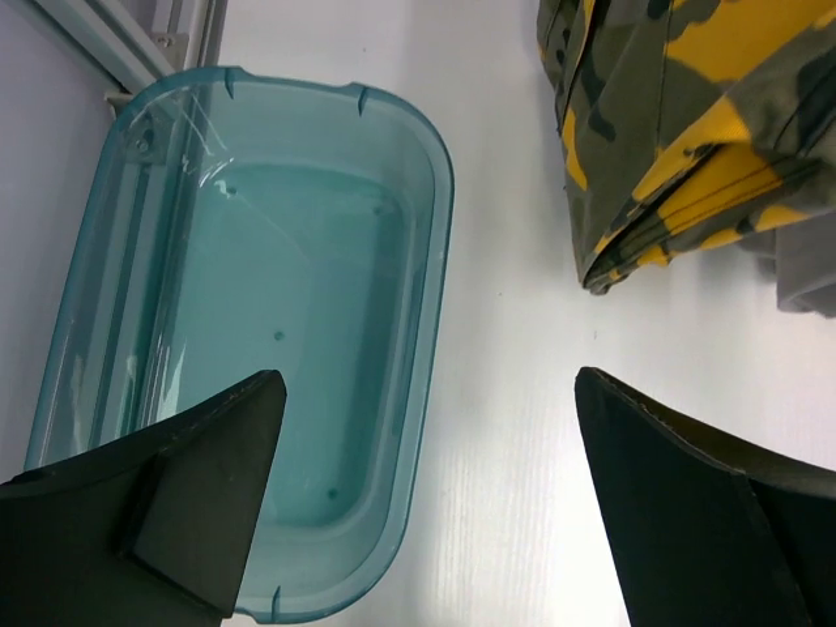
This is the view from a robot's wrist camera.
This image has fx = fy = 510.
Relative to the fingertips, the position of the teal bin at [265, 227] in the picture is higher.
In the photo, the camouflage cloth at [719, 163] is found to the right of the gripper.
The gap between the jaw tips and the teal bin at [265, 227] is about 335 millimetres.
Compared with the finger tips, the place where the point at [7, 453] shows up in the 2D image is lower.
